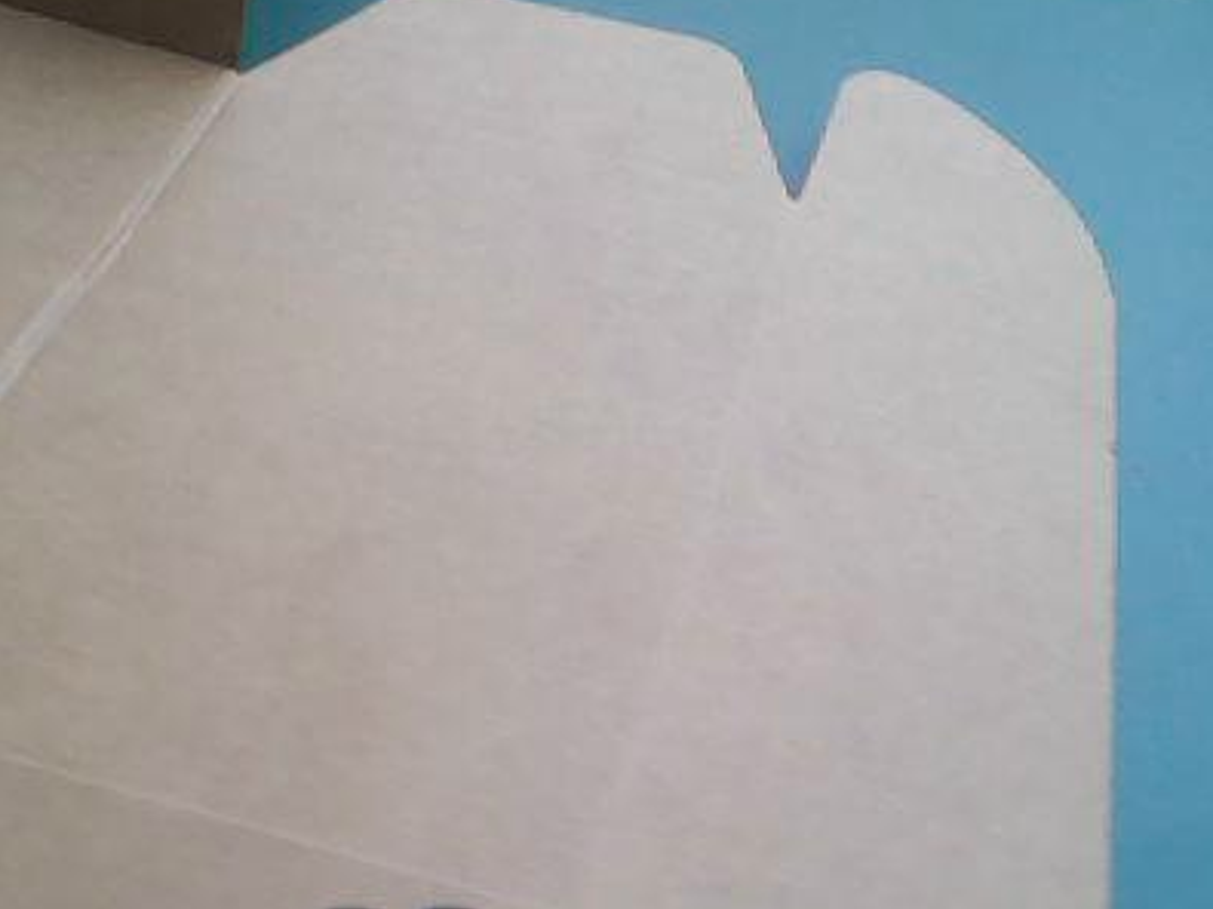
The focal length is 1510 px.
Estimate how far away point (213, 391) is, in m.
0.40
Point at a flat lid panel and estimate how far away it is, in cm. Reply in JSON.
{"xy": [422, 416], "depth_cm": 40.2}
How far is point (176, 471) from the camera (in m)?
0.38
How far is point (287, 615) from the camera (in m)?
0.35
